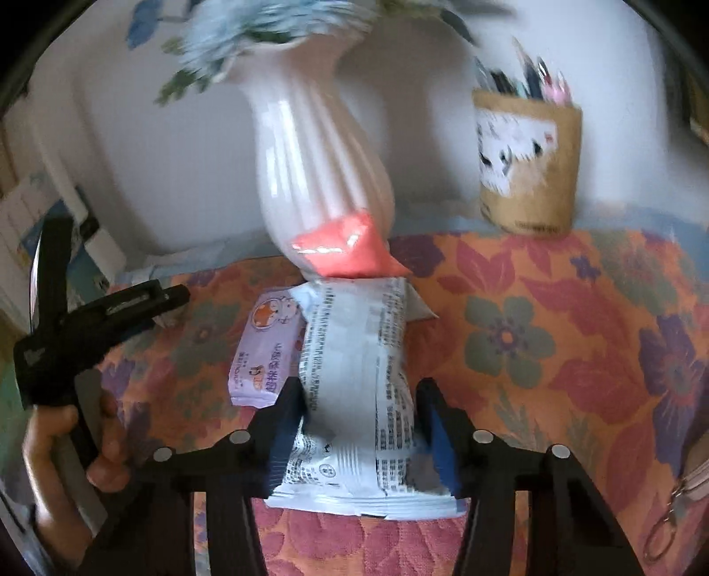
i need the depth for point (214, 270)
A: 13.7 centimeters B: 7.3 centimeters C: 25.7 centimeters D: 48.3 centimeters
C
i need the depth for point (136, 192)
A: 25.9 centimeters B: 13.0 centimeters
A
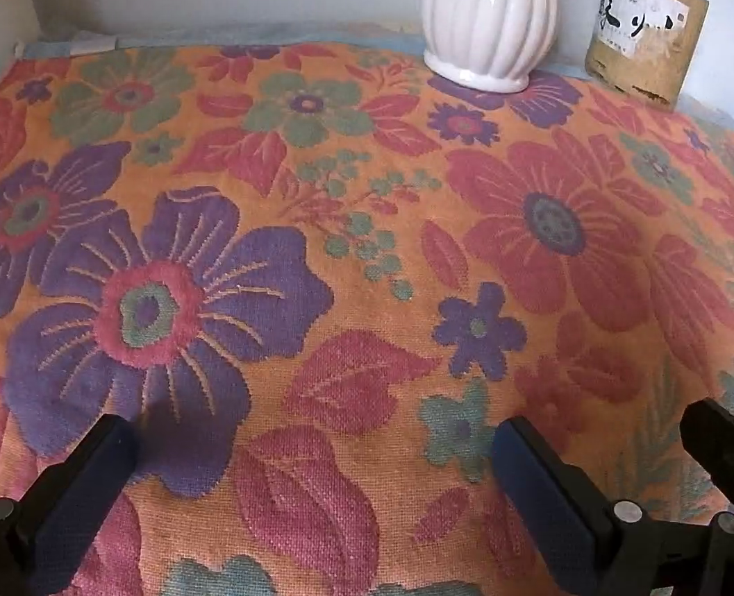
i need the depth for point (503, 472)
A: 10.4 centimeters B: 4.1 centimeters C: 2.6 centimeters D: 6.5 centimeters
A
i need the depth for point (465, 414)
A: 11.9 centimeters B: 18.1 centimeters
A
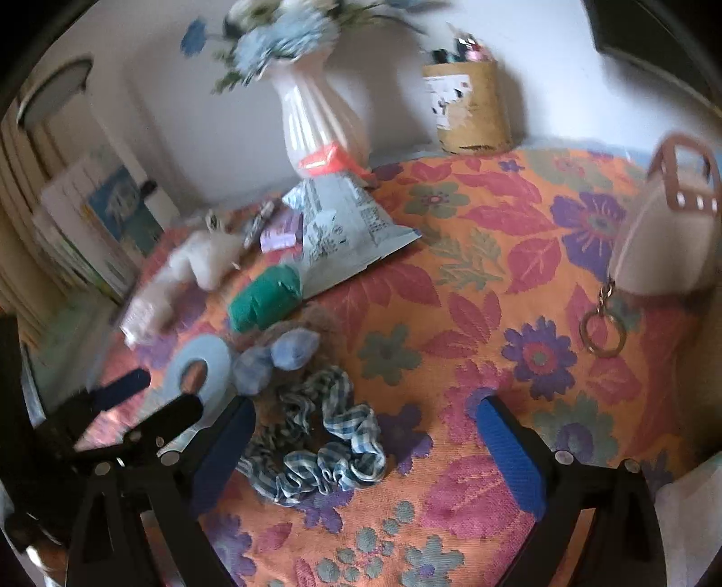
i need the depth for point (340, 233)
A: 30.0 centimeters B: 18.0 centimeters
B
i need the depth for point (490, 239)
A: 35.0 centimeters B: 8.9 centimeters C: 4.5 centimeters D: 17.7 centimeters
D
